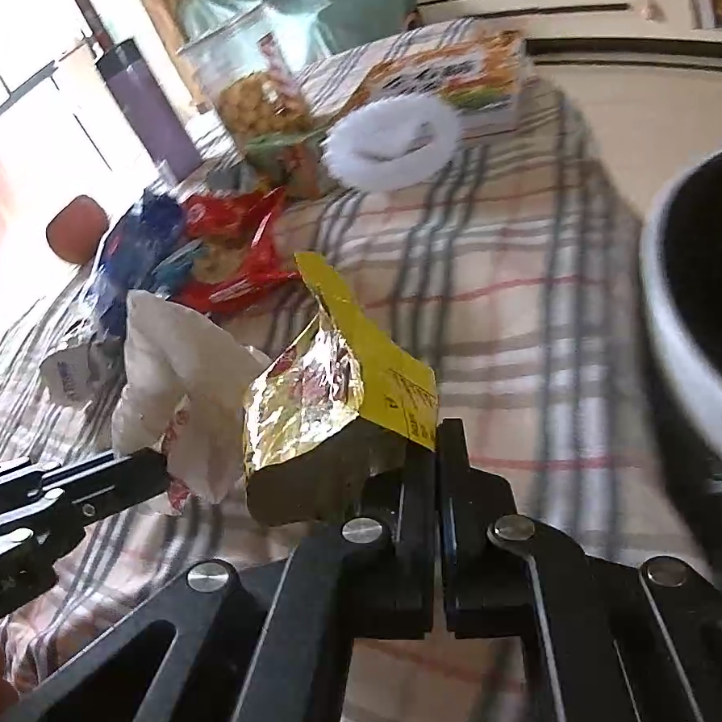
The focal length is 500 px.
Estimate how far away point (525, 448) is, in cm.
16.6
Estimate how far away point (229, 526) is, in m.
0.18
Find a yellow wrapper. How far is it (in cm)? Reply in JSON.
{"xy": [334, 413], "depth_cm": 9.9}
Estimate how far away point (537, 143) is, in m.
0.30
